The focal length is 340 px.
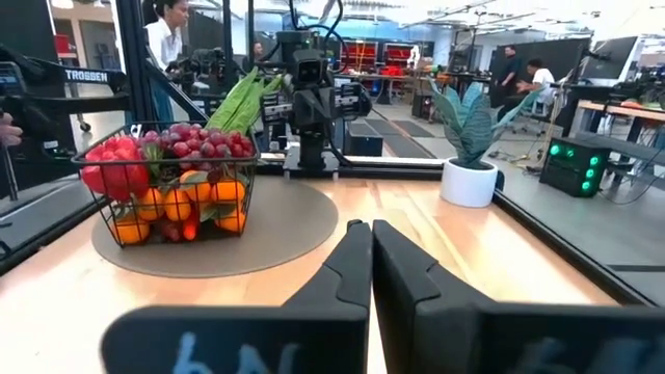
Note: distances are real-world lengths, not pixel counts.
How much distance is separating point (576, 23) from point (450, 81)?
5.072 feet

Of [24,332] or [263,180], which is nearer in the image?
[24,332]

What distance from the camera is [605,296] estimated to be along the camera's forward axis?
36.7 cm

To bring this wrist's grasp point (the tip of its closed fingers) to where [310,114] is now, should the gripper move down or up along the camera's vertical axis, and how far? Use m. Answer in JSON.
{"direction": "up", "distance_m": 0.156}

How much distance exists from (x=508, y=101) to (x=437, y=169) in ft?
13.824

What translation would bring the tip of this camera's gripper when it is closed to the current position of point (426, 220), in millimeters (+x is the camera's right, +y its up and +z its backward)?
(141, -36, -439)

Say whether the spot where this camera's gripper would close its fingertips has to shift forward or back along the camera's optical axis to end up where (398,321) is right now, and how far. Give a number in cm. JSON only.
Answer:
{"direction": "back", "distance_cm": 3.7}

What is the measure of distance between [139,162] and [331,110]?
1.201 ft

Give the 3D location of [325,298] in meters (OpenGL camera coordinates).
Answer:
(-0.001, -0.020, -0.061)

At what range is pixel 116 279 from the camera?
0.361 metres

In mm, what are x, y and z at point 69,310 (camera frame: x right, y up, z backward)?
(-249, -116, -312)

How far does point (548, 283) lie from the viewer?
1.260 feet

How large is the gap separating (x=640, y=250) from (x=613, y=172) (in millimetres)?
1699

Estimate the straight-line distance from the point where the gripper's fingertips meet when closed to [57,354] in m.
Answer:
0.298

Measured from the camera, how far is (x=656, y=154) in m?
2.766

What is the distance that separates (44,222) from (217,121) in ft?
0.972

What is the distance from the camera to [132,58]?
65.0 cm

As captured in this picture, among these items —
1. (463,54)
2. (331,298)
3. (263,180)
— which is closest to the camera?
(331,298)

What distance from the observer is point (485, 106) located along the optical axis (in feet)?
1.949

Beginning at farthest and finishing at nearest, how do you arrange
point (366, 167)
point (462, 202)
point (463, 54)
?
point (463, 54), point (366, 167), point (462, 202)

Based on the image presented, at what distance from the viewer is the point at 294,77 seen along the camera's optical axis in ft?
2.001

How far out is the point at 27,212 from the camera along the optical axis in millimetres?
512

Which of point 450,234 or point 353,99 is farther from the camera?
point 353,99

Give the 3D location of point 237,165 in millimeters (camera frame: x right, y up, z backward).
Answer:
(-133, 30, -463)

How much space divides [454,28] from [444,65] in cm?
49.7

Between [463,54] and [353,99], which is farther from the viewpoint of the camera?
[463,54]

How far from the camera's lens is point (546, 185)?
11.215ft
